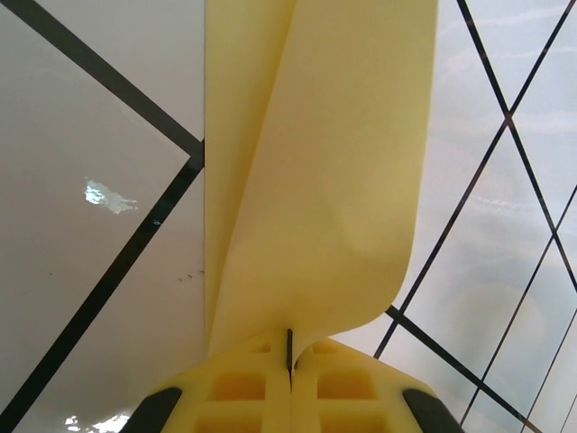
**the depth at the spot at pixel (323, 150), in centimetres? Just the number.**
10.6

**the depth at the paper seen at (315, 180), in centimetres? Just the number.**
10.7

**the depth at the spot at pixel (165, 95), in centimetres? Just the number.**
7.5

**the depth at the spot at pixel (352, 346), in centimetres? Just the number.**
12.7

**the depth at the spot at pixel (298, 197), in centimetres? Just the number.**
10.5

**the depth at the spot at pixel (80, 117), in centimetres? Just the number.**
6.7

